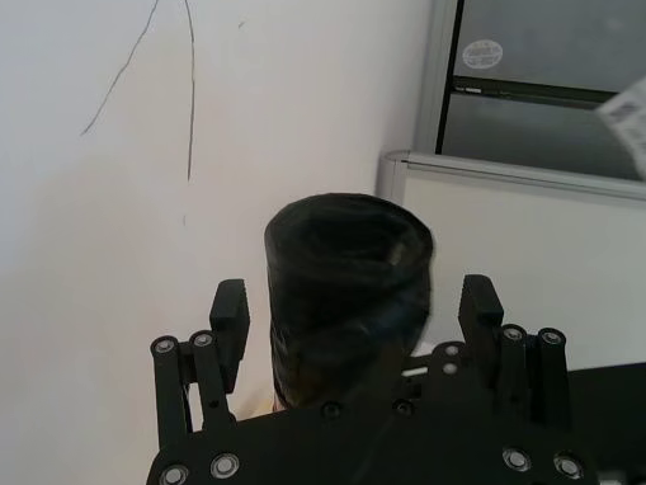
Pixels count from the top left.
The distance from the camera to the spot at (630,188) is 77.8 cm.
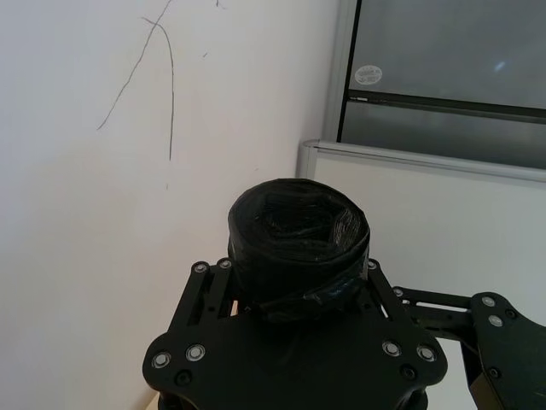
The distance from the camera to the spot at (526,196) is 78.8 cm.
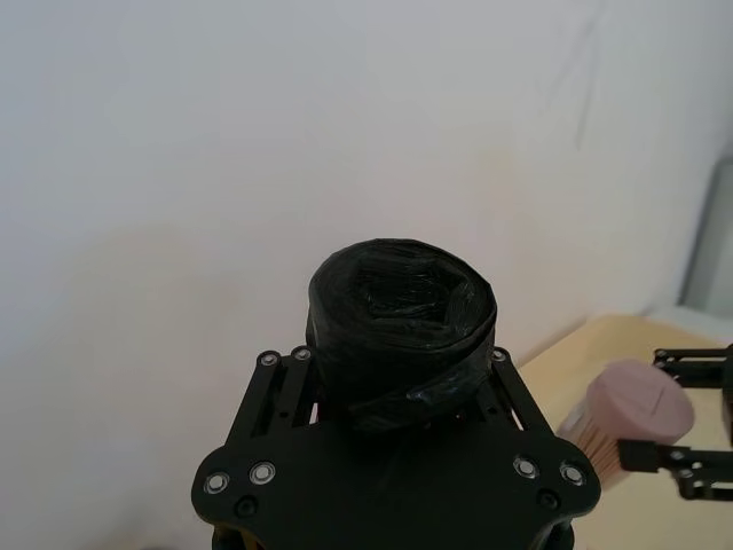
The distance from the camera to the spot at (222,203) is 24.5 cm.
